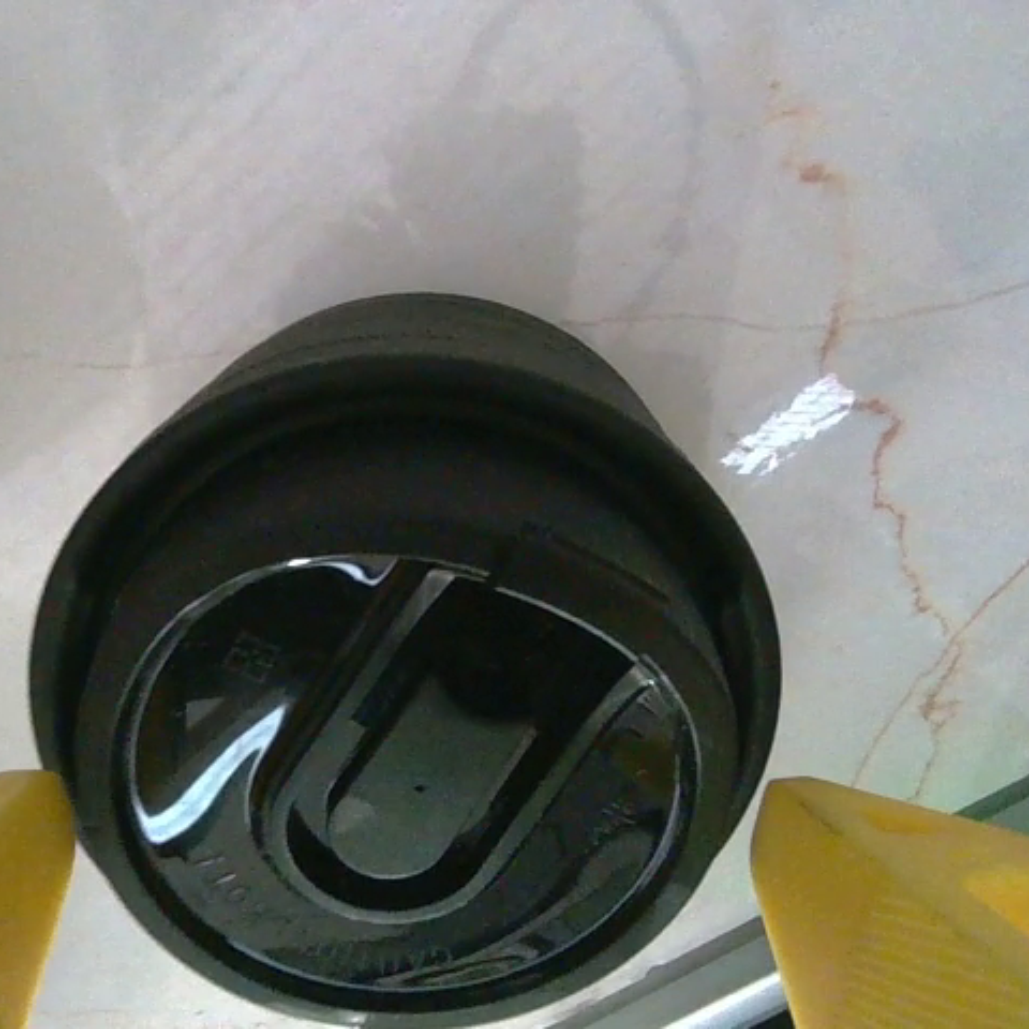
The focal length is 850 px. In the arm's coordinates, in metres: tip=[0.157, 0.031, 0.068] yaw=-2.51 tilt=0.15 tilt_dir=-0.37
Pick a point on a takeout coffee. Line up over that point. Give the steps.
Takeout coffee: at (406, 644)
Spot straight below the gripper: (413, 815)
Gap right in the picture ≈ 0.000 m
Gap up in the picture ≈ 0.024 m
Picture right, in the arm's axes = (cos(yaw), sin(yaw)) = (cos(-2.51), sin(-2.51)) = (-0.807, -0.590)
Picture up, in the arm's axes = (-sin(yaw), cos(yaw)) = (0.590, -0.807)
Move = gap right · picture right + gap up · picture up = 0.000 · (-0.807, -0.590) + 0.024 · (0.590, -0.807) = (0.014, -0.019) m
Target = tip + move = (0.157, 0.031) + (0.014, -0.019) = (0.171, 0.012) m
Length of the move = √(0.014² + (-0.019)²) = 0.024 m
Already lined up (within 0.02 m)? 0.024 ≥ 0.02, so no
